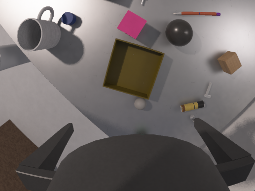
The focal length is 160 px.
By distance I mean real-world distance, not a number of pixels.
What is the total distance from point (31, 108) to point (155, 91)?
1230 millimetres

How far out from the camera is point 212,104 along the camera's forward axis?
431mm

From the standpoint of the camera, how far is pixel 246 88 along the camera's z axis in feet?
1.341

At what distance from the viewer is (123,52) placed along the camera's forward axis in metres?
0.388

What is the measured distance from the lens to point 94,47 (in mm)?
389

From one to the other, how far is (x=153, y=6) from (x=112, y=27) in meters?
0.117

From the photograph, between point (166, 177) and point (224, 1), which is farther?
point (224, 1)

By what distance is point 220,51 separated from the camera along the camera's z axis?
0.375 m

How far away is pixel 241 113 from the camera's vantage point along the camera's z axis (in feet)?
1.943

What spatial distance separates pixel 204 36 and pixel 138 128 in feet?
1.066

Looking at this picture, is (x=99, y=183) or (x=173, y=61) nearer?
(x=99, y=183)

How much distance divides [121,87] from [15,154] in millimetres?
1329

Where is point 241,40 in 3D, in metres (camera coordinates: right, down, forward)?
(0.336, -0.159, 0.359)

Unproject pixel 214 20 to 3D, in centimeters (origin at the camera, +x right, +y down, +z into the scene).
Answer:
(23.5, -20.2, 34.7)

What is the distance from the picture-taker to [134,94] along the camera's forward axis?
1.284 feet

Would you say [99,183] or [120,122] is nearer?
[99,183]

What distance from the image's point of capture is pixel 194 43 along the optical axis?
1.226 ft
